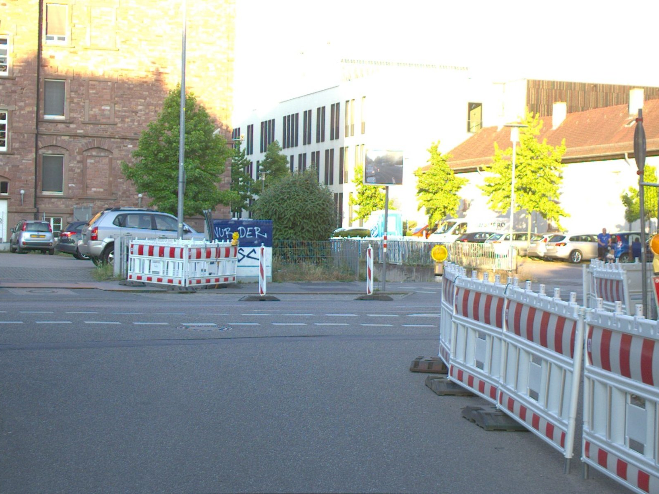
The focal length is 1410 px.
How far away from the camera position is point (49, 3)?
70.6 meters

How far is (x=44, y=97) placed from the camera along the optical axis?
7061cm

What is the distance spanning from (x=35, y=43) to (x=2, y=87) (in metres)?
2.78

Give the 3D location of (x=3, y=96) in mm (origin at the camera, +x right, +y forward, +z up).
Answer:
(-16258, 70037, 7455)

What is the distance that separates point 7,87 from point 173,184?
11.0 metres

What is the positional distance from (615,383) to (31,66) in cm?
6476

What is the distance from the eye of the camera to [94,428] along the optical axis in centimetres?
1143

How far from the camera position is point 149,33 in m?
72.8

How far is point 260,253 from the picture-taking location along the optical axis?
120 ft

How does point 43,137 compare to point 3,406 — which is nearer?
point 3,406

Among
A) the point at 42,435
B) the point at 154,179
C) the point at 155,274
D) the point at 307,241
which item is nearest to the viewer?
the point at 42,435

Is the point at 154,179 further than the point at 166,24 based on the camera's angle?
No

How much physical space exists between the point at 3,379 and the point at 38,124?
57784mm

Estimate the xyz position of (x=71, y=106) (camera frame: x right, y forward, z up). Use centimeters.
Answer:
(-1318, 7186, 713)

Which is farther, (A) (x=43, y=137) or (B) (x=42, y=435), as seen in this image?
(A) (x=43, y=137)

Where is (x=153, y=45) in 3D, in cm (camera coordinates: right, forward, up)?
(-914, 7292, 1037)

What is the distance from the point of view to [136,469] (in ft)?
30.9

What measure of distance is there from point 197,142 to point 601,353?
5714 cm

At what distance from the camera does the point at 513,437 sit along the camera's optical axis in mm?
11024

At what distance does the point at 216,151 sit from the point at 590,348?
191 feet

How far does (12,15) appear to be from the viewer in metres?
70.1

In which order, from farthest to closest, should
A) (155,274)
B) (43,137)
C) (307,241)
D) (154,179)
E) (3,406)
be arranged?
1. (43,137)
2. (154,179)
3. (307,241)
4. (155,274)
5. (3,406)

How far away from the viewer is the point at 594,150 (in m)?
79.9
